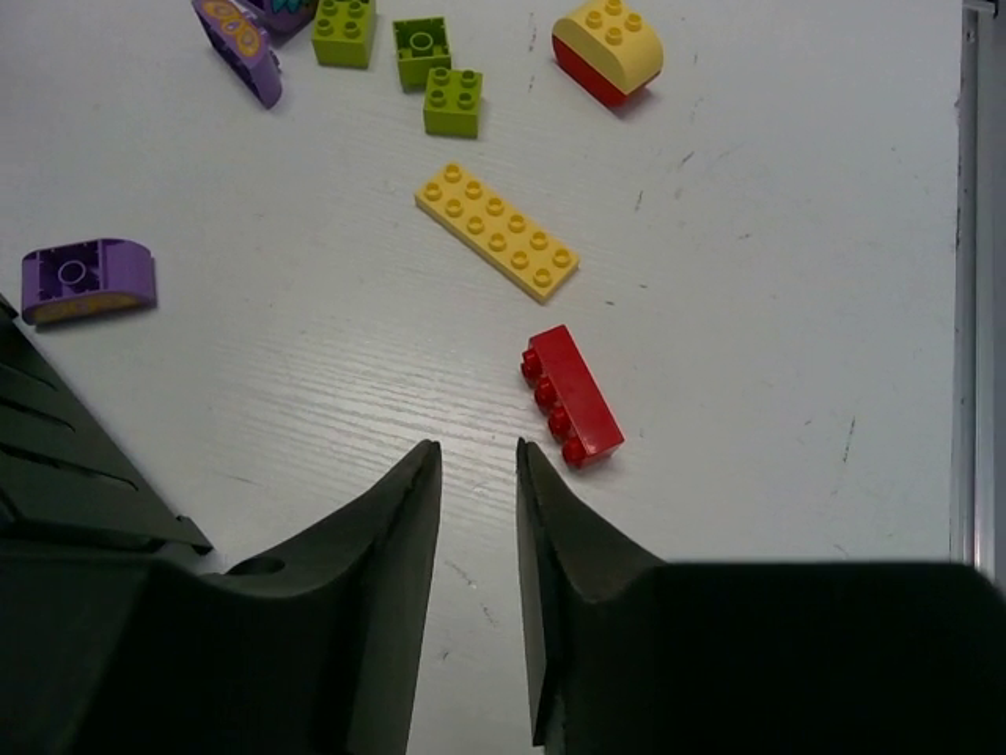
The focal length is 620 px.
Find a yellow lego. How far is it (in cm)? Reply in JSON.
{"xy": [508, 239], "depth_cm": 33.7}
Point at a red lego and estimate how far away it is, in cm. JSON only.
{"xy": [582, 423], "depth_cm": 28.3}
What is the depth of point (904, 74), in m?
0.40
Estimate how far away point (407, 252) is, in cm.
34.3
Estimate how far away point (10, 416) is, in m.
0.21
